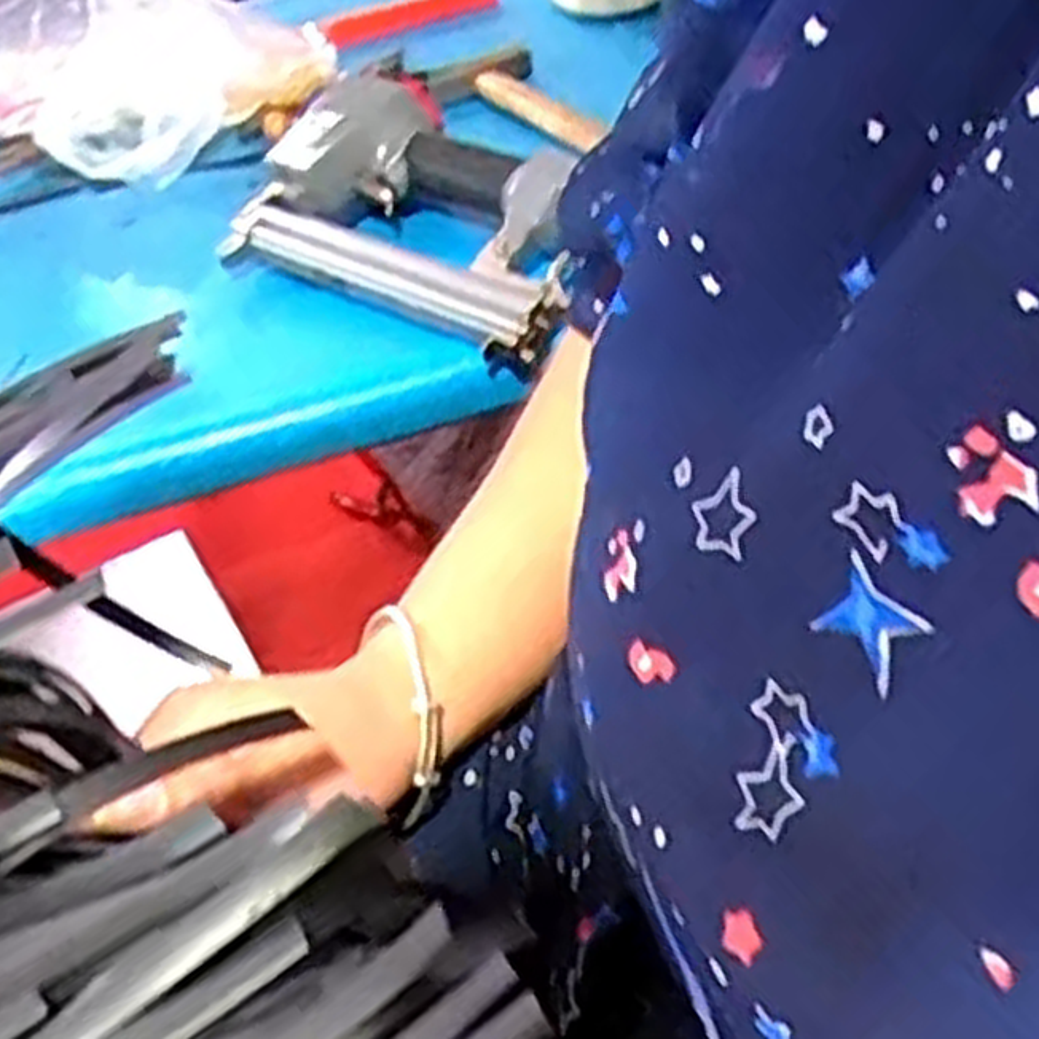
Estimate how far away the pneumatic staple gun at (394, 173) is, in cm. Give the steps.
Endpoints: (244, 204), (555, 336)
True size: about 19.3 cm
Apparent size = sqrt((555 - 244)^2 + (336 - 204)^2) = 338 px
Focal length: about 1230 px
Depth = focal length * true size / apparent size = 1230 * 19.3 / 338 = 70.2 cm
